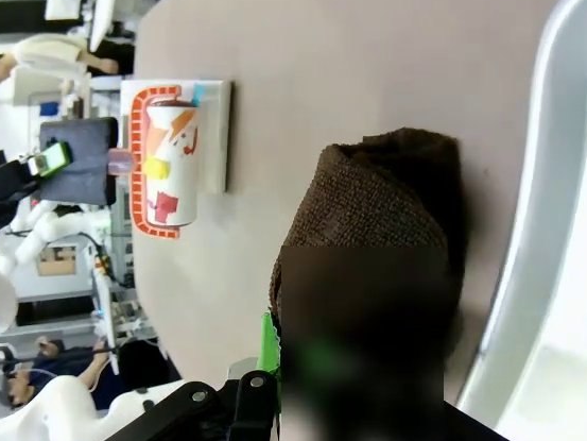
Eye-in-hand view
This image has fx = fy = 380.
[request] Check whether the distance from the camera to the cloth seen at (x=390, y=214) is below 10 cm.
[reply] Nope
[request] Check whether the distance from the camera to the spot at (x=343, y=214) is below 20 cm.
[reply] Yep
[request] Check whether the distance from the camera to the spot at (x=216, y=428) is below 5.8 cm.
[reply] Nope
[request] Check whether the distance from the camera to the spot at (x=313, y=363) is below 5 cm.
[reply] Nope
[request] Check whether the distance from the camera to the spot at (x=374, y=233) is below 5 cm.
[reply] Nope
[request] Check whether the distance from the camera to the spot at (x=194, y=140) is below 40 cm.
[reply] Yep
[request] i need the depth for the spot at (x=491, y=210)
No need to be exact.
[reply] Approx. 15 cm
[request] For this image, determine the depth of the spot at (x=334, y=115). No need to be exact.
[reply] Approx. 24 cm
